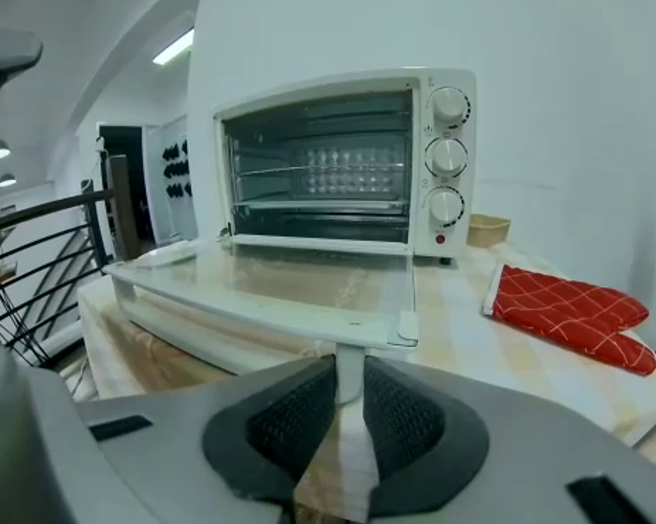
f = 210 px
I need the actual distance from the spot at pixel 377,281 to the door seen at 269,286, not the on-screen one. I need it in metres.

0.137 m

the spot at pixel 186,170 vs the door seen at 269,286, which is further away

the spot at pixel 186,170

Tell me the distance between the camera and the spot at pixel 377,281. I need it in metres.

0.268 m

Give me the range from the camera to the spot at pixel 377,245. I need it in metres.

0.303 m

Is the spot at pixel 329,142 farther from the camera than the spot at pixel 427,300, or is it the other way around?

the spot at pixel 329,142

